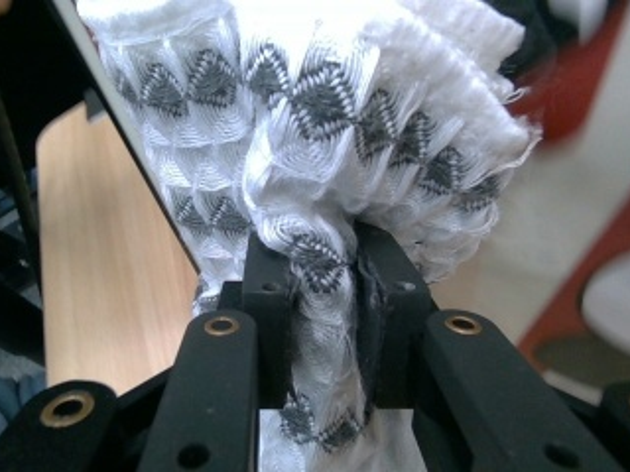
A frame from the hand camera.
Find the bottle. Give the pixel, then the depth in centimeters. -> I can't see the bottle here.
Depth reading at the cloth at pixel (329, 109)? No need to be exact. Use a full sentence. -> The cloth at pixel (329, 109) sits 7 centimeters from the camera.
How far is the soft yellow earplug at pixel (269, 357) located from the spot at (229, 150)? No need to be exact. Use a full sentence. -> This image doesn't seem to have a soft yellow earplug in it.
